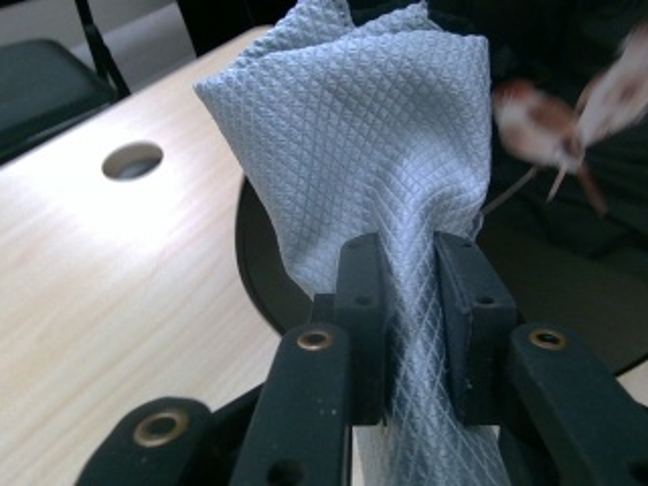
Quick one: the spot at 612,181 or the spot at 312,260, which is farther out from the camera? The spot at 612,181
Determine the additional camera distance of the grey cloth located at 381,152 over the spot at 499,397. Around 2.5cm
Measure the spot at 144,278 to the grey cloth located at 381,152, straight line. Around 25.0cm
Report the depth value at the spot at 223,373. Around 25.6cm
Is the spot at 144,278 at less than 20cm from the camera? No
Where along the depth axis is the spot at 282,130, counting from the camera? Around 9.4cm
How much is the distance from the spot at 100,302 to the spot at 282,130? Around 24.9cm
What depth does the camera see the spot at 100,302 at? Around 29.4cm
